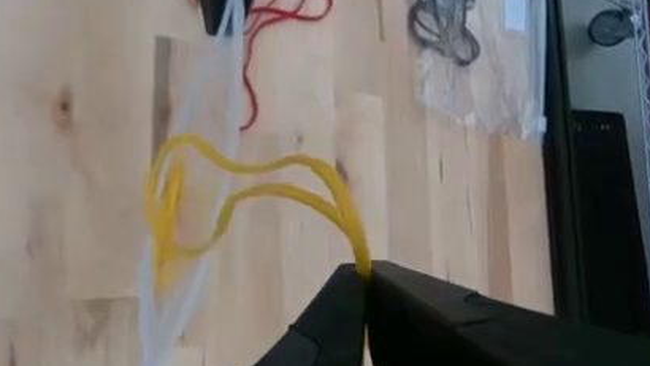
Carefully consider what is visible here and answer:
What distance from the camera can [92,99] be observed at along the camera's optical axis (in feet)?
0.999

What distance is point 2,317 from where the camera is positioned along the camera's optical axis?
0.265 m

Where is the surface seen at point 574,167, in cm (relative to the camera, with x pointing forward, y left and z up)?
(48.6, -23.4, 1.5)

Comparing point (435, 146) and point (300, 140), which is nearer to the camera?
point (300, 140)

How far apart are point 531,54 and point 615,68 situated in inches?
53.77

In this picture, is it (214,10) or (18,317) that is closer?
(214,10)

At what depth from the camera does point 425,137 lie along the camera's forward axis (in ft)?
1.397

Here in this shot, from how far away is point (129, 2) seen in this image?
32.3 cm

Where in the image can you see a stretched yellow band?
(298,195)

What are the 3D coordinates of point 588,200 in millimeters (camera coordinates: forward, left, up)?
(762, -388, -26)

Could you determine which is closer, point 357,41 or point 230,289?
point 230,289

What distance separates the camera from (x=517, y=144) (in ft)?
1.570

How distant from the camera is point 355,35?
1.331 ft

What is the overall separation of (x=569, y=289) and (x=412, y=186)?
0.189 meters

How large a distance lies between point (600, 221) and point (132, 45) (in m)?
0.705

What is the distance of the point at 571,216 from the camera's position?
1.573 feet

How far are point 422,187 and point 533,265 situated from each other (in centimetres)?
14.0

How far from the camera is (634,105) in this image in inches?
60.56
